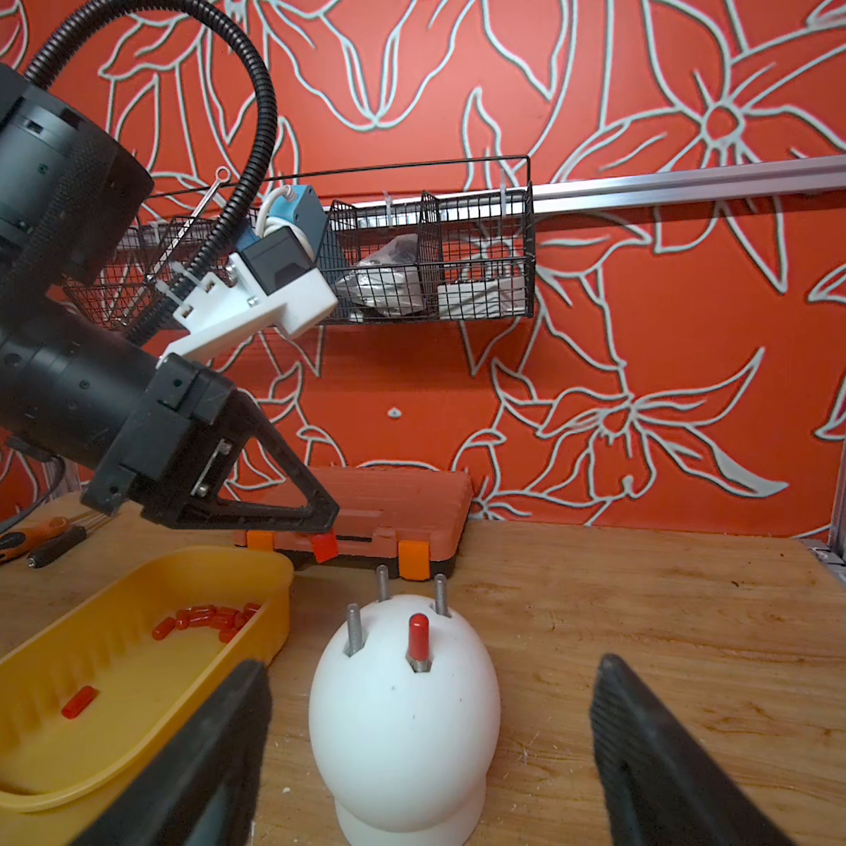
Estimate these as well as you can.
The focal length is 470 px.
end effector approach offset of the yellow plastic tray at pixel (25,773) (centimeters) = 13
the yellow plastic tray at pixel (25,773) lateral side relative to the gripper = left
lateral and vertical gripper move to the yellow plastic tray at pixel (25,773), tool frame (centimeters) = left: 29 / down: 28
